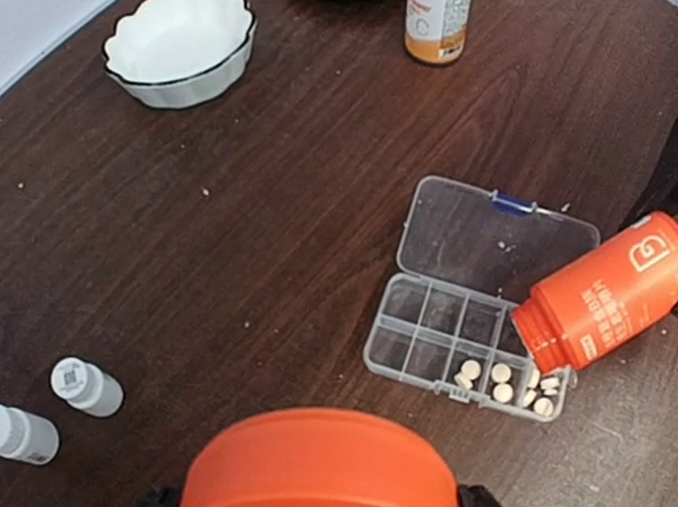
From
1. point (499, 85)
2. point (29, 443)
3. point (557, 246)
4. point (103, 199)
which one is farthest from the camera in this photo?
point (499, 85)

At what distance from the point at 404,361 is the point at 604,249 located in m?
0.138

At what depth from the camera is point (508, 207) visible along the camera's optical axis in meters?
0.337

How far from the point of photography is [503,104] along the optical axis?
1.395 feet

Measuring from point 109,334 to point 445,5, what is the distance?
1.166ft

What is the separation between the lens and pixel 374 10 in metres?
0.488

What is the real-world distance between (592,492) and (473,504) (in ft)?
0.863

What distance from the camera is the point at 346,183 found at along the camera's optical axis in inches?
15.47

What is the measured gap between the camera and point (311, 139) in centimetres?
41.3

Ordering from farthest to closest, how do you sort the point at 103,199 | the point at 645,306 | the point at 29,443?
1. the point at 103,199
2. the point at 29,443
3. the point at 645,306

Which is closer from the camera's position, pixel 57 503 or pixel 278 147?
pixel 57 503

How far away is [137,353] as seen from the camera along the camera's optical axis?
0.337m

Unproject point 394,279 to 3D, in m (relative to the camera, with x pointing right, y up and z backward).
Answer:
(0.036, -0.017, -0.338)

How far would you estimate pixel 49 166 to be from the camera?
0.415 metres

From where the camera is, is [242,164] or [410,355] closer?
[410,355]

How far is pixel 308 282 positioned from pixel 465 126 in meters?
0.183

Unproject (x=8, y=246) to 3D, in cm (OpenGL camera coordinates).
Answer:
(-27.2, 0.5, -37.9)

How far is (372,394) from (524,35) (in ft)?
1.212

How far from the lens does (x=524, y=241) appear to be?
0.336 metres

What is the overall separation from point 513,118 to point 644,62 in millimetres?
184

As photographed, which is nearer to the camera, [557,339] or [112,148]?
[557,339]

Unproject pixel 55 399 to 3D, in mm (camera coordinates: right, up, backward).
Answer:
(-195, -102, -322)

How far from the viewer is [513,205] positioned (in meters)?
0.336
